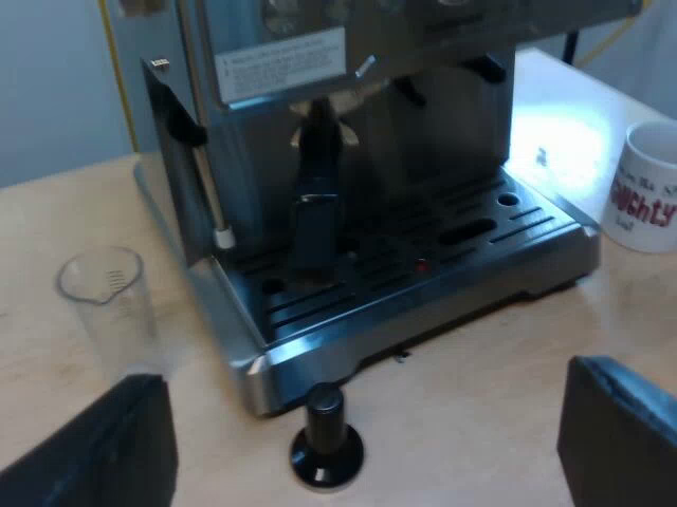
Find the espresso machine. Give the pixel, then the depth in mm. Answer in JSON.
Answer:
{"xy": [360, 158], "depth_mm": 525}

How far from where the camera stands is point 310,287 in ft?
1.578

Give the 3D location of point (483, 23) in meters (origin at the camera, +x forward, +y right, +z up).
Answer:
(0.371, 0.078, 0.141)

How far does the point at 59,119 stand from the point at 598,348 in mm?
884

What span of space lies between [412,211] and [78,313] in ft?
0.911

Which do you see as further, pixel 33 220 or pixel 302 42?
pixel 33 220

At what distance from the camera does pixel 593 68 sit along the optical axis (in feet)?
5.948

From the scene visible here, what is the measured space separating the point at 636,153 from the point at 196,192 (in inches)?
14.32

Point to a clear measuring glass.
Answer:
(105, 302)

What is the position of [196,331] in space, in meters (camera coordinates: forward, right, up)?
(0.525, -0.123, -0.050)

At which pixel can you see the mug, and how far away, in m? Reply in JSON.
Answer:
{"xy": [647, 188], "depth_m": 0.547}

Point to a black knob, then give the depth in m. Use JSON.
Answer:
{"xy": [327, 438], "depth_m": 0.401}

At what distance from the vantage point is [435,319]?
0.487 metres

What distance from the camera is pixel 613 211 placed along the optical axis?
0.591m

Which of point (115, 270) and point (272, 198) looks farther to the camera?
point (272, 198)

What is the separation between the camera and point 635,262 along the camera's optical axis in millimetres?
580

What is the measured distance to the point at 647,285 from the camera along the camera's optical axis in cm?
55.7

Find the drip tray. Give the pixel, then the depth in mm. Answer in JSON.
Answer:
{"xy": [423, 264], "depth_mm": 498}

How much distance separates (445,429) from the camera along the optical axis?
45.1cm

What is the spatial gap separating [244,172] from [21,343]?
9.08 inches

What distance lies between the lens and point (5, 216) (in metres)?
0.648

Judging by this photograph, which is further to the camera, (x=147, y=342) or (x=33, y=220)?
(x=33, y=220)
